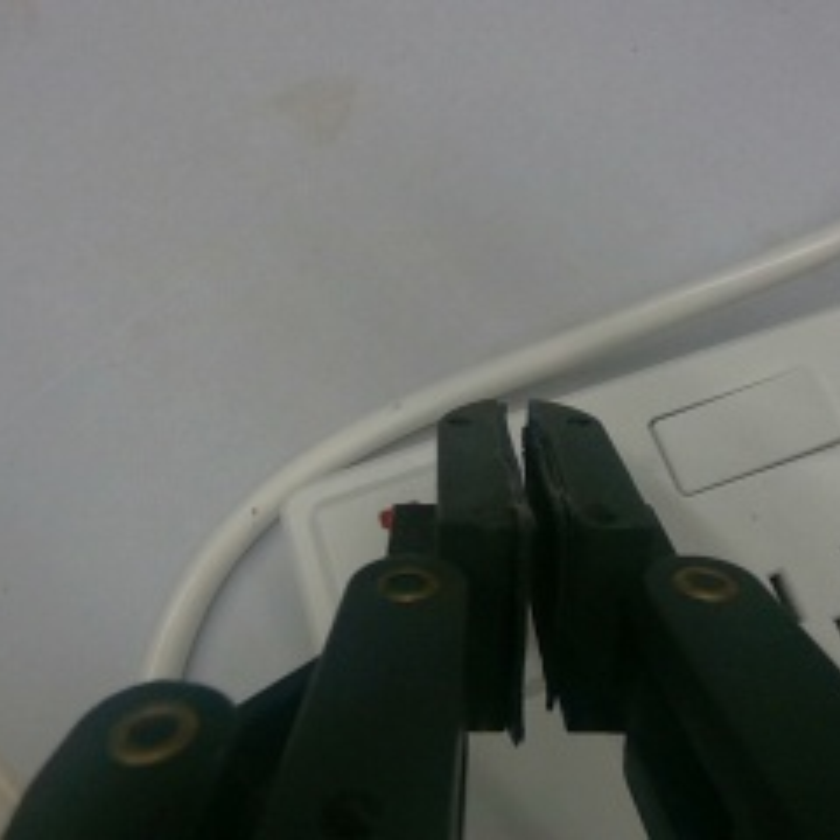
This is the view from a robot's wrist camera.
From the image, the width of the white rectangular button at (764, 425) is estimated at 1.3 centimetres.
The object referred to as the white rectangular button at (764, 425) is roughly 2.9 centimetres long.
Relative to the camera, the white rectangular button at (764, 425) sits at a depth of 12.6 centimetres.
